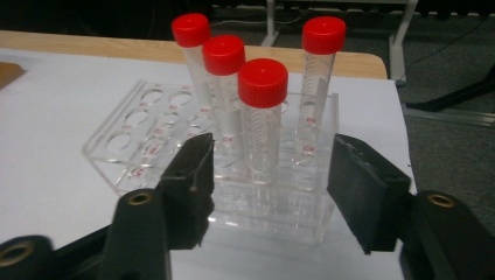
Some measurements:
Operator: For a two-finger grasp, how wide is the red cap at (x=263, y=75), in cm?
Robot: 1.9 cm
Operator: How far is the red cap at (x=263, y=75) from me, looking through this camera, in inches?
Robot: 4.0 in
